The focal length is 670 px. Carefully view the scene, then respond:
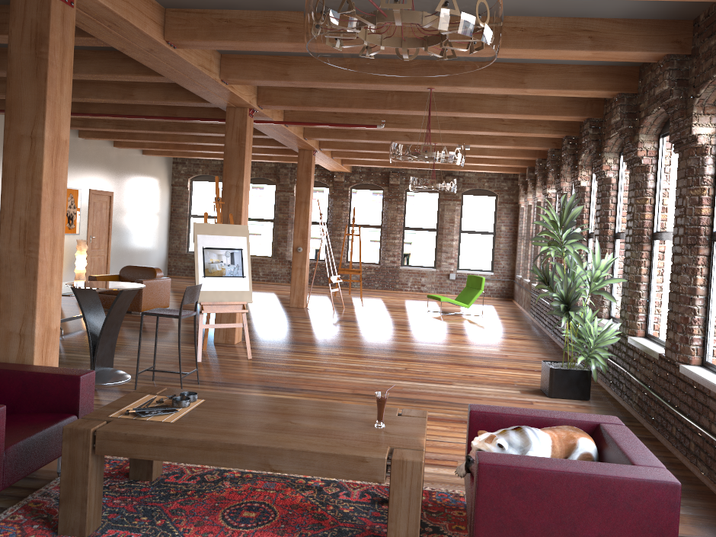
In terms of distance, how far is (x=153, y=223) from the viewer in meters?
17.5

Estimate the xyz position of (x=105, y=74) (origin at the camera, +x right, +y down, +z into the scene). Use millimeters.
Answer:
(-2769, -2131, 7361)

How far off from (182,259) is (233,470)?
1483 centimetres

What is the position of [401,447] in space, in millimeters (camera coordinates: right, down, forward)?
(212, 864, 3290)

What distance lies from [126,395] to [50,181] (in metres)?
1.57

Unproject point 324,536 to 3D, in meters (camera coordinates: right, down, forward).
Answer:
(-0.17, 1.36, 3.49)

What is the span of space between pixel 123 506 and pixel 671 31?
5125 millimetres

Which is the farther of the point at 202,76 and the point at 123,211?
the point at 123,211

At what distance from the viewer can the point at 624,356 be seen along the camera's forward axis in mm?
6832

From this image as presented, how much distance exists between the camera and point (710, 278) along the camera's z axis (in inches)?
203

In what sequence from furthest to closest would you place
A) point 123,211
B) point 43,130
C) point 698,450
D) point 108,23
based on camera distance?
point 123,211 → point 108,23 → point 698,450 → point 43,130

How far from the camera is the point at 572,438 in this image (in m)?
3.51

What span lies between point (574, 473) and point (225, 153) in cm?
682

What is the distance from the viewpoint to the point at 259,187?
1835 cm

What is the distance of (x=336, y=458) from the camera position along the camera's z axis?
3.16 m

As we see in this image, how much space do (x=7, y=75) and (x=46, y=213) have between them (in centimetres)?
93

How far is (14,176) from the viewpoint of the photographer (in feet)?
14.5

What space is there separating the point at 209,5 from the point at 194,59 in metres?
0.97

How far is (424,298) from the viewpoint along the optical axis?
16512 millimetres

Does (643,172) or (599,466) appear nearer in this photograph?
(599,466)

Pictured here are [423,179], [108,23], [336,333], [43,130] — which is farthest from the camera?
[423,179]

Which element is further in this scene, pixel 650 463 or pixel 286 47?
pixel 286 47

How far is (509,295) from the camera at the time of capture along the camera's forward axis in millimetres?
17475
